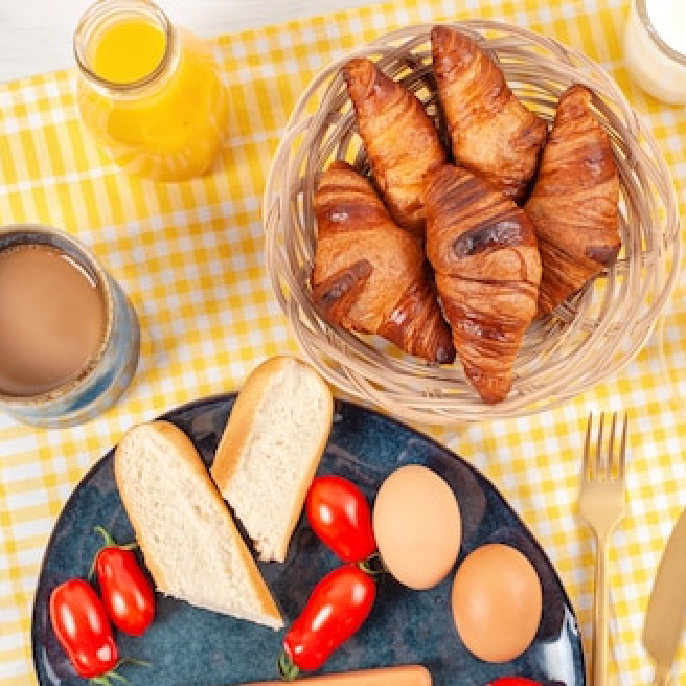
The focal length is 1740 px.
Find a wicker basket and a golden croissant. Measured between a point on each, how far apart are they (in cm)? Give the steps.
Wicker basket: at (553, 335), depth ≈ 80.3 cm
Golden croissant: at (482, 275), depth ≈ 73.1 cm
Difference in the image plane ≈ 4.0 cm
Depth difference = 80.3 - 73.1 = 7.2 cm
Straight-line distance = √(difference in the image plane² + depth difference²) = √(4.0² + 7.2²) = 8.2 cm
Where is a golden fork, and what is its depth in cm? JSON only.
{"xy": [603, 521], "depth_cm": 85.6}
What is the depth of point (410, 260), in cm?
76.0
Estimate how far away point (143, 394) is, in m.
0.862
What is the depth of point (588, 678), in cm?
85.3
